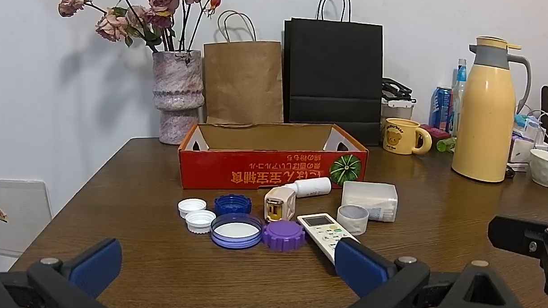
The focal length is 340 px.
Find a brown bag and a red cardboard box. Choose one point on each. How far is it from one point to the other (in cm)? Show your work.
Brown bag: at (244, 72), depth: about 86.1 cm
Red cardboard box: at (217, 155), depth: about 56.1 cm
Difference across the image: about 22.8 cm
Depth difference = 86.1 - 56.1 = 30.0 cm
Straight-line distance = sqrt(difference across the image^2 + depth difference^2) = sqrt(22.8^2 + 30.0^2) = 37.7 cm
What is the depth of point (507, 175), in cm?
59.4
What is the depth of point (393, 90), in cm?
82.2
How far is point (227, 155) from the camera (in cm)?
56.1
